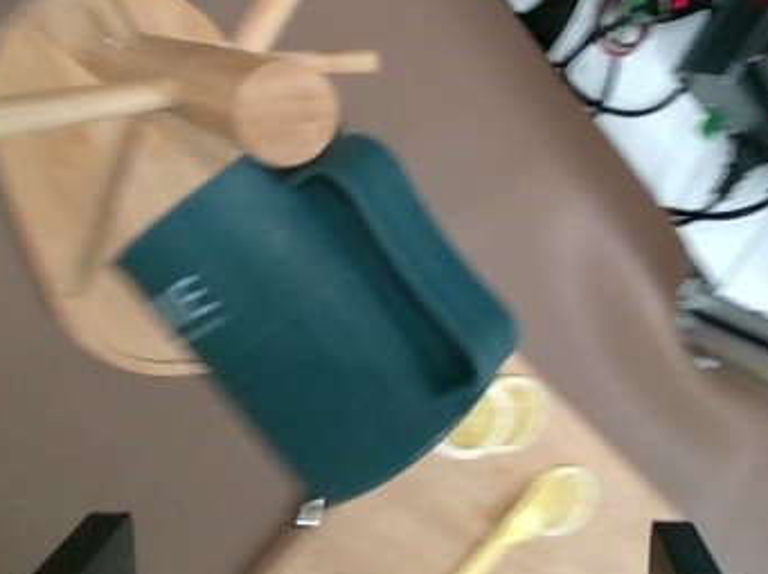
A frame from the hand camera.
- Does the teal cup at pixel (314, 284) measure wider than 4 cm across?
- Yes
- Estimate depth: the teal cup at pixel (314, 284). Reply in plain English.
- The camera sees the teal cup at pixel (314, 284) at a depth of 8.2 in.
